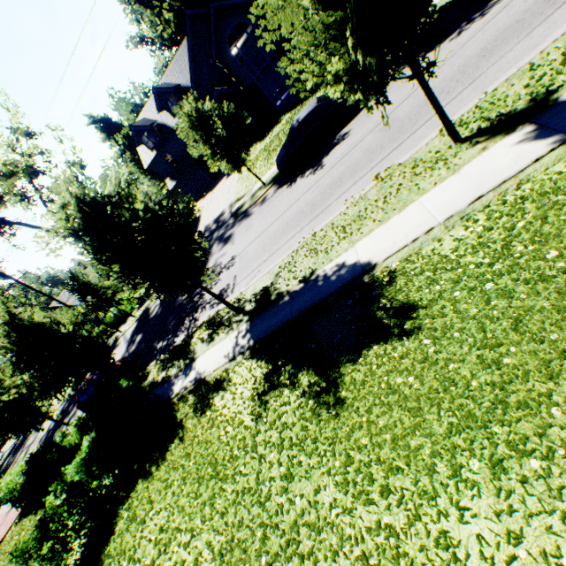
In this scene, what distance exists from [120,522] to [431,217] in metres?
10.4

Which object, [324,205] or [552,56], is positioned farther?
[324,205]

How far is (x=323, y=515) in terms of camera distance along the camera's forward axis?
3.69m

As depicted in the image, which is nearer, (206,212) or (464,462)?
(464,462)

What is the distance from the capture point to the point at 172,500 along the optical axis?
6.21m

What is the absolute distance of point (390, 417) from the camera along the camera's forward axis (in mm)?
3859

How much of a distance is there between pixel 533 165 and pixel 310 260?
204 inches

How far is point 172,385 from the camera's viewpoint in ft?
35.4

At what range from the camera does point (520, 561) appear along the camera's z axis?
2289 mm

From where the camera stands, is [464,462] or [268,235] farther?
[268,235]

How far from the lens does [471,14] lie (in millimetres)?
10281

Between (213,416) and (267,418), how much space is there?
2.22 m

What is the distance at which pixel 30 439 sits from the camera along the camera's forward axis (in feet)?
107

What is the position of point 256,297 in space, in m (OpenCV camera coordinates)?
(-0.92, 0.50, 9.70)

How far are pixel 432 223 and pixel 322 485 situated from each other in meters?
5.04

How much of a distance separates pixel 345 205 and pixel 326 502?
7.73m

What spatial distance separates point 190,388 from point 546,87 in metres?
11.7

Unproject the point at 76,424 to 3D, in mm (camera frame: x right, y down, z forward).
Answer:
(-7998, 5463, 10961)

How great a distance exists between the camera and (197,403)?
334 inches

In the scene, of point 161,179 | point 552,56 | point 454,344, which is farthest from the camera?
point 161,179

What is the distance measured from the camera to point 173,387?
10578 mm

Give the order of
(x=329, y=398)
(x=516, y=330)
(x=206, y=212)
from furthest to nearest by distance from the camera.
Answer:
(x=206, y=212), (x=329, y=398), (x=516, y=330)

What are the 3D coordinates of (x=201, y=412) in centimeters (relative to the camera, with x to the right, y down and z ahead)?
(-230, 365, 797)
